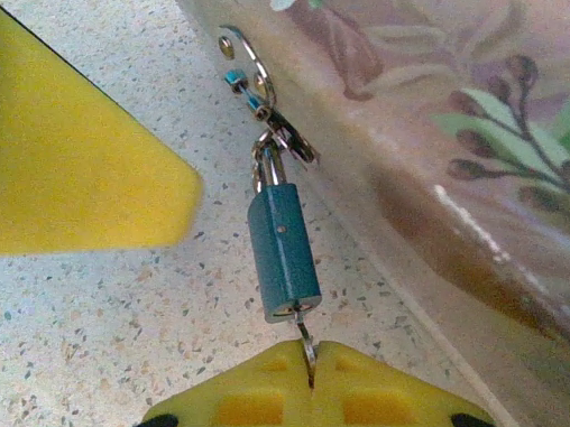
Q: Which has the larger distance to the camera, point (126, 207) or point (112, 282)?
A: Out of point (126, 207) and point (112, 282), the one further from the camera is point (112, 282).
Q: Out of point (167, 407) and point (12, 414), which is closer in?
A: Comparing point (167, 407) and point (12, 414), the smaller distance from the camera belongs to point (167, 407).
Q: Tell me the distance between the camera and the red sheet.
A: I can't see the red sheet here.
Q: Give me the depth of the speckled table seen at (81, 380).
A: The speckled table seen at (81, 380) has a depth from the camera of 0.15 m.
